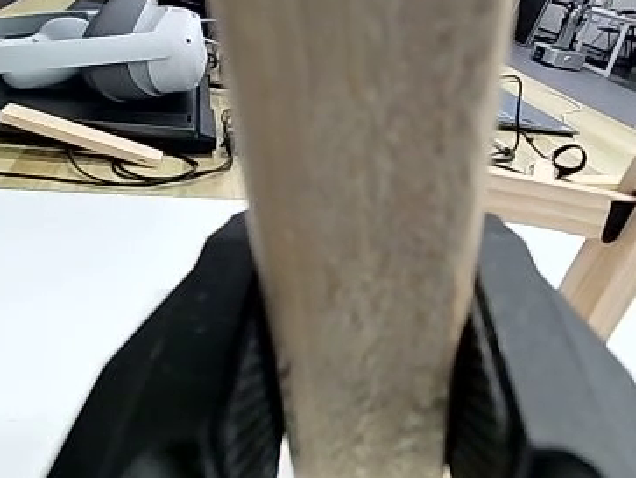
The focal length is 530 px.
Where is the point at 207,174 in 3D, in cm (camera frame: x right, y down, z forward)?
(-10.4, -6.3, 51.5)

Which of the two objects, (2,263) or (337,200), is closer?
(337,200)

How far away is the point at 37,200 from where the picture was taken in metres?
0.421

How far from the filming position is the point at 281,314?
6.3 centimetres

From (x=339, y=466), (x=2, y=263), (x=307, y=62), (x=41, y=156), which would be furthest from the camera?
(x=41, y=156)

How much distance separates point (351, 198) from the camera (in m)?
0.056

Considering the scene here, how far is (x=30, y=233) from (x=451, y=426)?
38.0 cm

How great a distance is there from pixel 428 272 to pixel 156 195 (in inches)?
17.19

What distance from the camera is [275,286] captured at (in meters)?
0.062

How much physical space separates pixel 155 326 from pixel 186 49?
0.529 meters

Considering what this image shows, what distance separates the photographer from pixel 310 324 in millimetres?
63

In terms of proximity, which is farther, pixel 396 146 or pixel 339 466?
pixel 339 466

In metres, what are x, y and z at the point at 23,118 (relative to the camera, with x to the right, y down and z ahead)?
(-0.251, -0.105, 0.476)

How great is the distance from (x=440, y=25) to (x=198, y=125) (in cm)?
53.1

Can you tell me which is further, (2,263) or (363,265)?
(2,263)

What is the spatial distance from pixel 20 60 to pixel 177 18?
15.1 cm

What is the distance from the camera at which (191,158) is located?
0.536 meters

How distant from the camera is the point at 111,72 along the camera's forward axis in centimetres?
53.2

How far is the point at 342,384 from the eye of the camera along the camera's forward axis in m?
0.066

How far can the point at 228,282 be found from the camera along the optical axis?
6.7 cm

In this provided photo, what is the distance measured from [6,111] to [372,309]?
1.680 feet

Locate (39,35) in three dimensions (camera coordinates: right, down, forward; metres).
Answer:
(-0.303, -0.223, 0.597)

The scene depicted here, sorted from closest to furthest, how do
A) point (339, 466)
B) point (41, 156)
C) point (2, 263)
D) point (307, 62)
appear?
point (307, 62) → point (339, 466) → point (2, 263) → point (41, 156)
